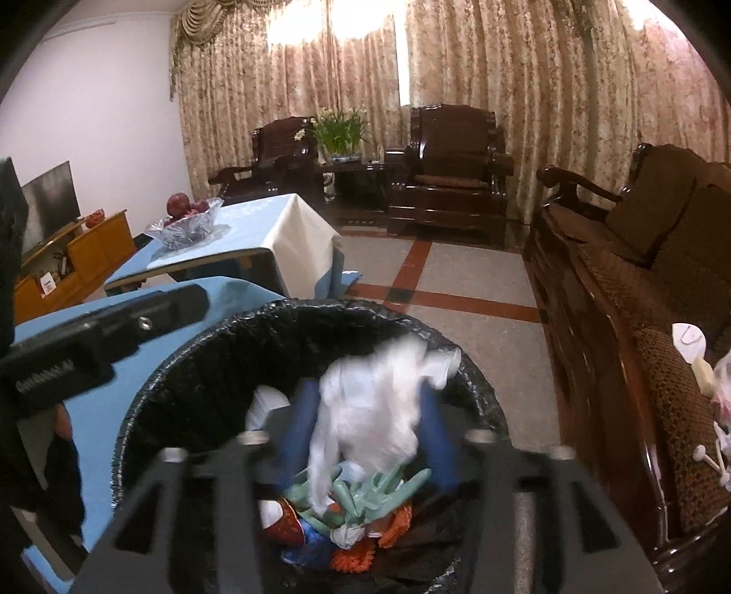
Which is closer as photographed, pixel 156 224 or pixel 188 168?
pixel 156 224

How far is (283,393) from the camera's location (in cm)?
33.6

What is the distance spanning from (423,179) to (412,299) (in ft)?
3.25

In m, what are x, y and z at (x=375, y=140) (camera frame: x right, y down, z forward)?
(0.085, -1.568, 2.228)

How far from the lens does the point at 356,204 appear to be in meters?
2.18

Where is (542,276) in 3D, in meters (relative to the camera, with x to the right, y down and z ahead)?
(0.816, -0.163, 1.112)

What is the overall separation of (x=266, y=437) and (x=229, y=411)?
0.26 meters

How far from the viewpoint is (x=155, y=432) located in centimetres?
19.8

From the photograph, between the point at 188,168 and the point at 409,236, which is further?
the point at 188,168

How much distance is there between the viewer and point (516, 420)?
0.69 m

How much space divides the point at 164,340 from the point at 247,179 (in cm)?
259.2

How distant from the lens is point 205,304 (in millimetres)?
118

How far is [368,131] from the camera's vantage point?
2.21 metres

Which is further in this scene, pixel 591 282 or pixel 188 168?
pixel 188 168

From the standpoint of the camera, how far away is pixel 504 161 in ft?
4.53

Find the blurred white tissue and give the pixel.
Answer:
(375, 402)

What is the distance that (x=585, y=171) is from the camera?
1680mm

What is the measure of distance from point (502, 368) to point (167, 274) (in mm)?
1051
